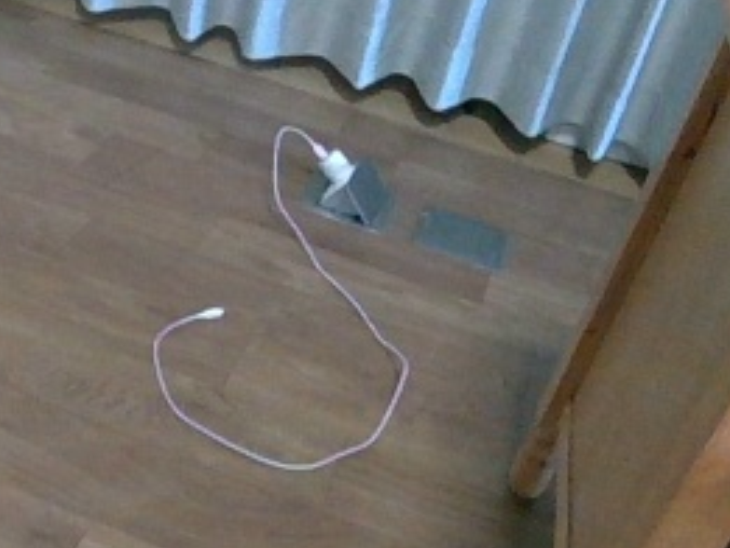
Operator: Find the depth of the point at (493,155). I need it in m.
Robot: 1.86 m
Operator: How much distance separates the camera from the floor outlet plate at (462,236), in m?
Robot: 1.58 m
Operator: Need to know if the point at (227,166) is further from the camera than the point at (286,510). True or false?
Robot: True
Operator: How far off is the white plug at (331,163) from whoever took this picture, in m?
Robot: 1.58 m
